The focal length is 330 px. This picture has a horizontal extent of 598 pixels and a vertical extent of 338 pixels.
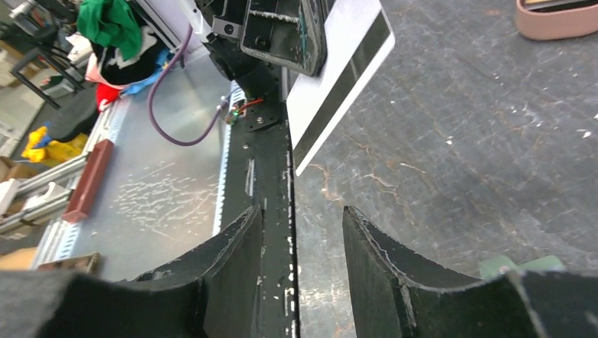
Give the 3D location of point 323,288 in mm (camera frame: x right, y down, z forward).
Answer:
(27, 133, 364)

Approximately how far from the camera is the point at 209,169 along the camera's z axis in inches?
22.41

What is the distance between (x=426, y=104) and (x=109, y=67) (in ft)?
2.676

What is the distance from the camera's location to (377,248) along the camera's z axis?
93mm

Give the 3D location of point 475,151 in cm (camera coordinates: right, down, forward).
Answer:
(20.0, -1.9, 37.1)

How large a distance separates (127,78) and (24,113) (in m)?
4.486

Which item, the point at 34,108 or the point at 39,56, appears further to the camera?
the point at 34,108

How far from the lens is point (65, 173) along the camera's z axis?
771 millimetres

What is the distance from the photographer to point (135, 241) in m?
0.554

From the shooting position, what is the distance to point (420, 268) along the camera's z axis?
0.257 ft

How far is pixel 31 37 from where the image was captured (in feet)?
11.051

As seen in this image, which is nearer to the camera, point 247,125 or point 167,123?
point 247,125

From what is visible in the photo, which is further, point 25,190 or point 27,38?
point 27,38

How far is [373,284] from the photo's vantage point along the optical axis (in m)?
0.079

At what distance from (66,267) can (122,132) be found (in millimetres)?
344

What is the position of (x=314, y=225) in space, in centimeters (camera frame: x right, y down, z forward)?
(1.9, 7.2, 41.4)

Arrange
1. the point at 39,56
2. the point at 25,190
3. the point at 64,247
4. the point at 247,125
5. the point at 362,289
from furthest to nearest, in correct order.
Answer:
the point at 39,56
the point at 25,190
the point at 64,247
the point at 247,125
the point at 362,289

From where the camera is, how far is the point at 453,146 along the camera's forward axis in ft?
1.270

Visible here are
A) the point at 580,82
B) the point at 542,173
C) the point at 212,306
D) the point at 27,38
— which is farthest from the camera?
the point at 27,38

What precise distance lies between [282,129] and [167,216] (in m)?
0.240

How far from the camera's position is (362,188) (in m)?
0.413

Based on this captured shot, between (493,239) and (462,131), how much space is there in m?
0.140

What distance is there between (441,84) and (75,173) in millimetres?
780
